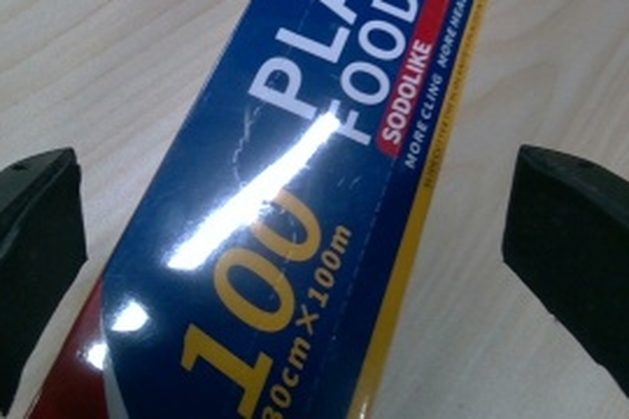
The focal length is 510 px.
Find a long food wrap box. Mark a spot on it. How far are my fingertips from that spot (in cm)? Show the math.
Where the fingertips would meet: at (290, 168), depth ≈ 11.2 cm
Long food wrap box: at (236, 324), depth ≈ 8.2 cm
Forward = object depth - fingertip depth = 8.2 - 11.2 = -3.0 cm
Right of the fingertips ≈ -1.2 cm
Down from the fingertips ≈ 2.4 cm
Straight-line distance = √(forward² + right² + down²) = √((-3.0)² + (-1.2)² + 2.4²) = 4.0 cm
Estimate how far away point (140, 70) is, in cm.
15.0
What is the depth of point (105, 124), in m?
0.143
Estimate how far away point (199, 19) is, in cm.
16.0
